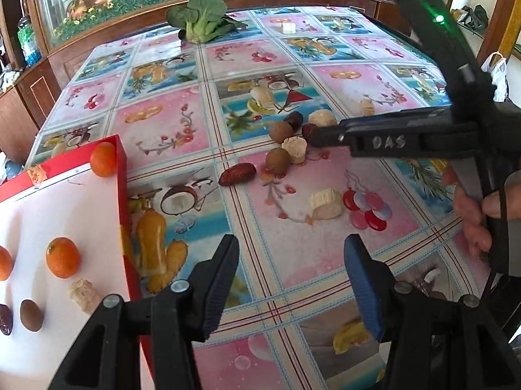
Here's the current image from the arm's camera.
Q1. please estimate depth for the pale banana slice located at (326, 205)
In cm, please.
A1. 17.4 cm

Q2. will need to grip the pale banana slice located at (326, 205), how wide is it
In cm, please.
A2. 2.3 cm

